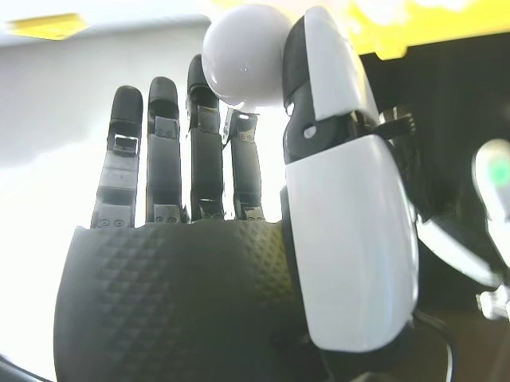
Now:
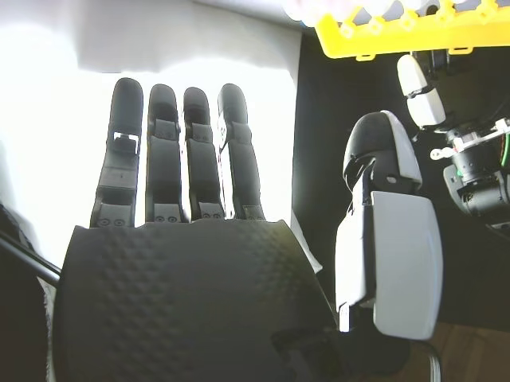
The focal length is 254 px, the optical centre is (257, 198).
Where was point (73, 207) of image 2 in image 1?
[42, 320]
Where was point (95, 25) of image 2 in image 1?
out of view
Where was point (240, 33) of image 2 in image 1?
[188, 46]
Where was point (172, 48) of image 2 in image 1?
[98, 105]
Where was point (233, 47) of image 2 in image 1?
[184, 70]
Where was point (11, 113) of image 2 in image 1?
out of view
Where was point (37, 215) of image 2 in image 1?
[5, 339]
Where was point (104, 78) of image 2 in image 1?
[23, 174]
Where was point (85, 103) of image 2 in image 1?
[11, 210]
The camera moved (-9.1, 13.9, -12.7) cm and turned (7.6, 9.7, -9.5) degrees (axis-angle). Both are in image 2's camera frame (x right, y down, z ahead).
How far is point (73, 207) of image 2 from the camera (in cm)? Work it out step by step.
Match in image 1: (42, 320)
Lens distortion: too large to triangulate
Depth by eye ≈ 38.2 cm
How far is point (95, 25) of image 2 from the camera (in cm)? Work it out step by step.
Match in image 1: out of view, so can't triangulate
Depth by eye ≈ 34.9 cm
